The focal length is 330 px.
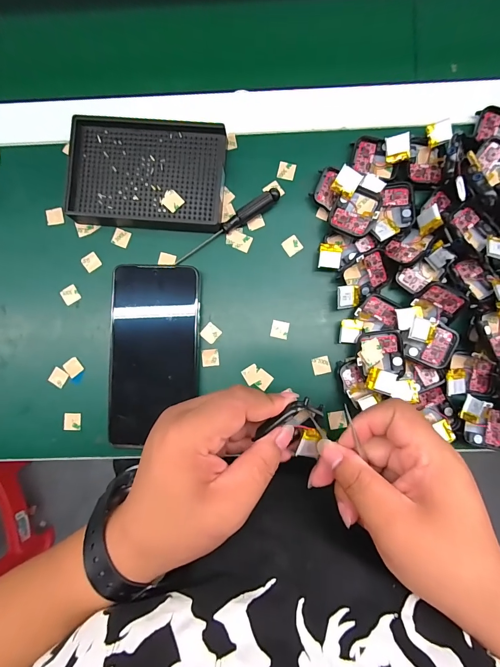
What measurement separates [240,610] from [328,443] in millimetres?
110

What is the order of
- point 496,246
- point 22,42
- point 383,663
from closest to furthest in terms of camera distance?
point 383,663
point 496,246
point 22,42

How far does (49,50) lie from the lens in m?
0.85

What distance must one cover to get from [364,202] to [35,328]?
324 millimetres

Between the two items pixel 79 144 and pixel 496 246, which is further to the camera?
pixel 79 144

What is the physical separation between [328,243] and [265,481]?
20.9 centimetres

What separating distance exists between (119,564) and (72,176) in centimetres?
30.7

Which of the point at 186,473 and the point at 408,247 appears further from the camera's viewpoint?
the point at 408,247

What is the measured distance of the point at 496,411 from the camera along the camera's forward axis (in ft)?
0.96

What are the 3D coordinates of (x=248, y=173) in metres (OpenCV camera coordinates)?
(-0.001, -0.151, 0.316)

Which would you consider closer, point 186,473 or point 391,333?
point 186,473

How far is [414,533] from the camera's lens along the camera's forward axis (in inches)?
7.41

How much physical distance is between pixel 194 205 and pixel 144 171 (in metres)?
0.06

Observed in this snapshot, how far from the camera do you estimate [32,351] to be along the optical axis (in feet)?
1.02

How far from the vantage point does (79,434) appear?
309 millimetres

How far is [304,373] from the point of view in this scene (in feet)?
1.00

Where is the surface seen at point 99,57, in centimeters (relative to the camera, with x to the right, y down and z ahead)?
(-42.5, -78.1, 94.4)

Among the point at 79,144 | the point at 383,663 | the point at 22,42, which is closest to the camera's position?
the point at 383,663

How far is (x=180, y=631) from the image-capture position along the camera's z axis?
0.18m

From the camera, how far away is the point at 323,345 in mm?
307

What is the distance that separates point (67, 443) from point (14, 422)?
0.181ft

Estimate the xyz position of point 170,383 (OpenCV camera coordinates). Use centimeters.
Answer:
(-7.1, 4.5, 29.6)

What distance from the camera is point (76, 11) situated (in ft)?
2.73
